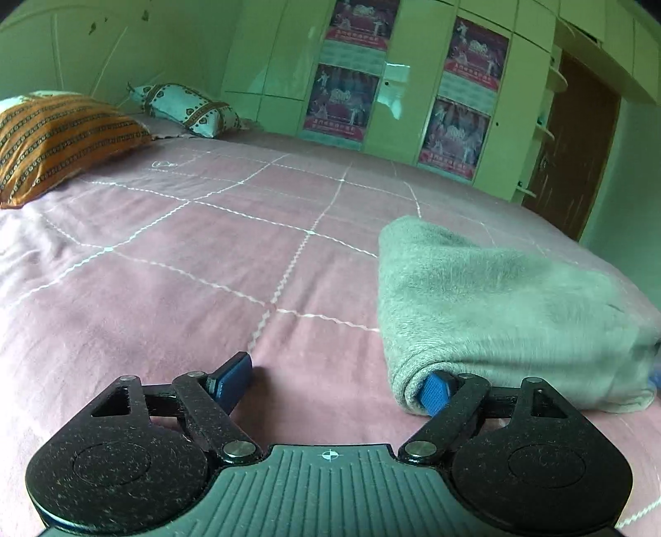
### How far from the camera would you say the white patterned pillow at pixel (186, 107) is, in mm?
765 mm

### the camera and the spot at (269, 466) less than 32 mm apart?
No

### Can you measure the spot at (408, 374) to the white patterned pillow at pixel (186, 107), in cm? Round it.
99 cm

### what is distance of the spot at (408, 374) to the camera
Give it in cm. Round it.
14 cm

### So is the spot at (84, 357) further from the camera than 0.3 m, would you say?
No

